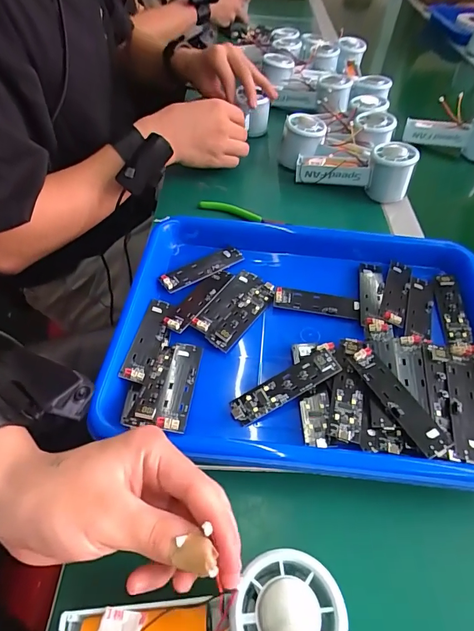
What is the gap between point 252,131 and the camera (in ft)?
2.103

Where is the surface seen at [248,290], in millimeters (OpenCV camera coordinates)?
(11, -25, 382)

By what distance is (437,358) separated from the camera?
31.5 cm

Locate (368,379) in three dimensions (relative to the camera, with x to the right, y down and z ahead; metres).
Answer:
(0.104, 0.050, 0.308)

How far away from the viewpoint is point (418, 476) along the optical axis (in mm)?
263

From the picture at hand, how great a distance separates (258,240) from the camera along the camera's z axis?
0.419m

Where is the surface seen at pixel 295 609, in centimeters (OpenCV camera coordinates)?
(2.9, 14.7, 19.6)

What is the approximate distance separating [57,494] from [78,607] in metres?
0.078

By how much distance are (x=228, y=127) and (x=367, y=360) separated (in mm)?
362

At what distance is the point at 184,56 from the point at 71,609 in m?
0.718

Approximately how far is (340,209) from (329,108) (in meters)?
0.191

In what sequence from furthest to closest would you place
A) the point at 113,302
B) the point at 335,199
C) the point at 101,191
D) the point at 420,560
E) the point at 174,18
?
the point at 174,18 > the point at 113,302 > the point at 335,199 > the point at 101,191 > the point at 420,560

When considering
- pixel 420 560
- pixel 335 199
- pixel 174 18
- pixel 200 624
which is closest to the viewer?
pixel 200 624

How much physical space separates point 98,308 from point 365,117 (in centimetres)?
51.4

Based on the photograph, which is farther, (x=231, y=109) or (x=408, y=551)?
(x=231, y=109)

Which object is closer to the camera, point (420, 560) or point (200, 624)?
point (200, 624)

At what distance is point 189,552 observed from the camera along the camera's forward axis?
0.607ft

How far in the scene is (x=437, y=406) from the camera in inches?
11.58

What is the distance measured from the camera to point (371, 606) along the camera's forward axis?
0.314 meters

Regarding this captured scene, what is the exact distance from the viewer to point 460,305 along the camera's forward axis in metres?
0.380

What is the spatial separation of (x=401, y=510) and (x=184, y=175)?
45.7cm

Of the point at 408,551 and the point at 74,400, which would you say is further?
the point at 408,551

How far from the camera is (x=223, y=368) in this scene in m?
0.334
